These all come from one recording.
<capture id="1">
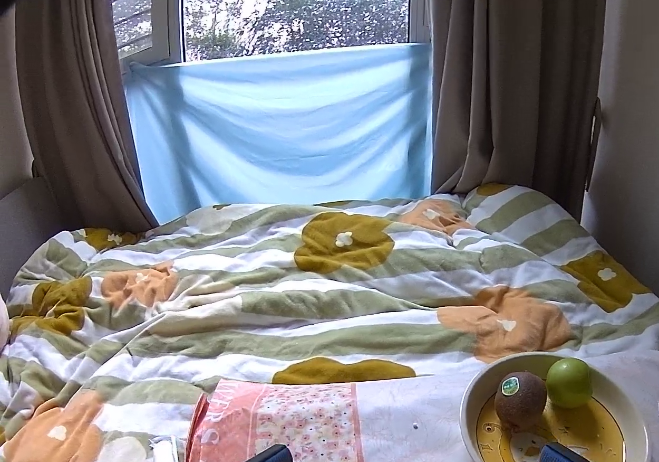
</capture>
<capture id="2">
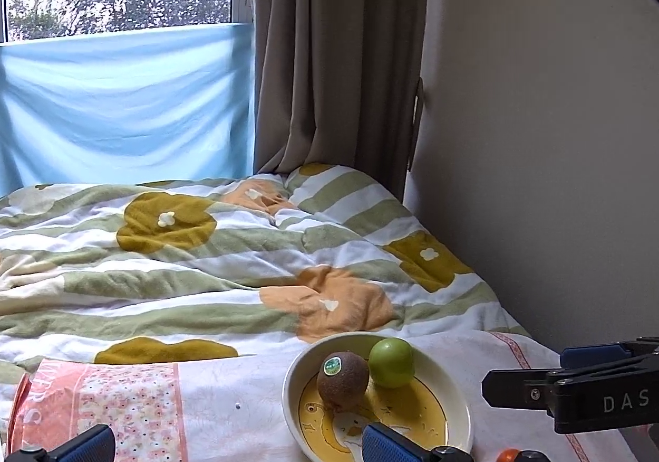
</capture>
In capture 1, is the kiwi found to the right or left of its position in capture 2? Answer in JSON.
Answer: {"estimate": "right"}
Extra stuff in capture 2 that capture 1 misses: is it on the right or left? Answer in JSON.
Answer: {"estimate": "right"}
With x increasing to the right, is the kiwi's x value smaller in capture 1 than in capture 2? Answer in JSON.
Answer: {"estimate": "no"}
